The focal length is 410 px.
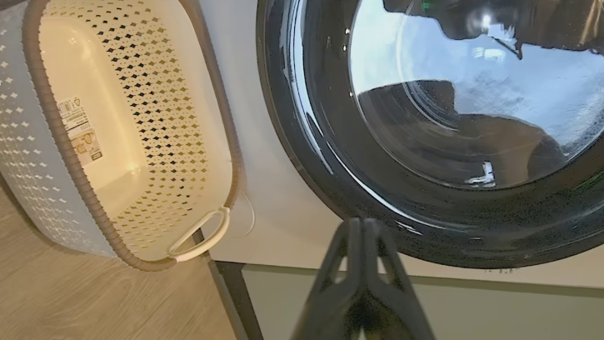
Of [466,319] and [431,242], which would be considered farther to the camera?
[466,319]

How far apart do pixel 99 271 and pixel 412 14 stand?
50.0 centimetres

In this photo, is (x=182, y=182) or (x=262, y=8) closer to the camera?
(x=262, y=8)

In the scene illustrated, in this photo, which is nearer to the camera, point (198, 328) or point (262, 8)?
point (262, 8)

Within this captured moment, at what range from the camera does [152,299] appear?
0.641 m

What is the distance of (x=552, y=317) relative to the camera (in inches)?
19.62

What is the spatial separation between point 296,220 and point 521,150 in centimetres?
32.4

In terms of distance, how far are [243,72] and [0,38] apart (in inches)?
9.54

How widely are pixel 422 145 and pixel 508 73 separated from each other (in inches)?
4.88

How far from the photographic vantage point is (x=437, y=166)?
0.474 meters

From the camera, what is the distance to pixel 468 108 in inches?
17.43

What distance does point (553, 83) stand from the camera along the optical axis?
0.396 meters

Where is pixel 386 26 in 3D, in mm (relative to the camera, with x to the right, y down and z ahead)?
(94, -160, 449)

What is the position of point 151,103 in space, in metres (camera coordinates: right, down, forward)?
(-0.200, -0.089, 0.586)

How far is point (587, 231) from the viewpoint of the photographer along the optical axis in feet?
1.311

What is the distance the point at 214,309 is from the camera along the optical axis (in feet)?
2.560

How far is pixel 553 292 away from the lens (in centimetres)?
48.3
